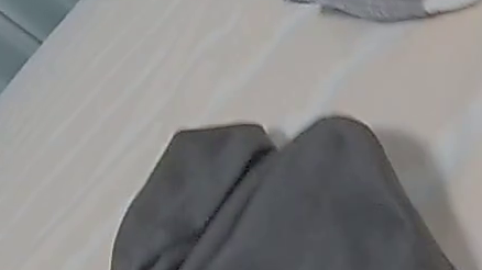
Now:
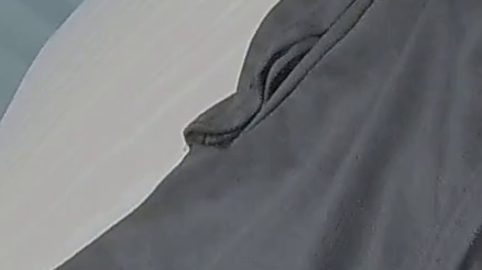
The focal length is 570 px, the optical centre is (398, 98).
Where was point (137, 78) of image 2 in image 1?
[20, 244]
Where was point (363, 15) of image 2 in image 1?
[242, 219]
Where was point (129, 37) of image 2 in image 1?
[15, 185]
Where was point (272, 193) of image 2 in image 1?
out of view
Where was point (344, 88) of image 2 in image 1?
out of view
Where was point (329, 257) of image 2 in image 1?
out of view
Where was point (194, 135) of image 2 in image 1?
out of view
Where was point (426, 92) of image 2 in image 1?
out of view
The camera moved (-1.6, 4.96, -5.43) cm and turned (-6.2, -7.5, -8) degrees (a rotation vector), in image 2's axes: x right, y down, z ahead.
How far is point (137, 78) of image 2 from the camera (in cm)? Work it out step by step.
Same point in image 1: (20, 244)
Lens distortion: too large to triangulate
Estimated depth ≈ 48.9 cm
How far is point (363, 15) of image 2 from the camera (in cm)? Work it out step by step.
Same point in image 1: (242, 219)
Lens distortion: too large to triangulate
Estimated depth ≈ 23.9 cm
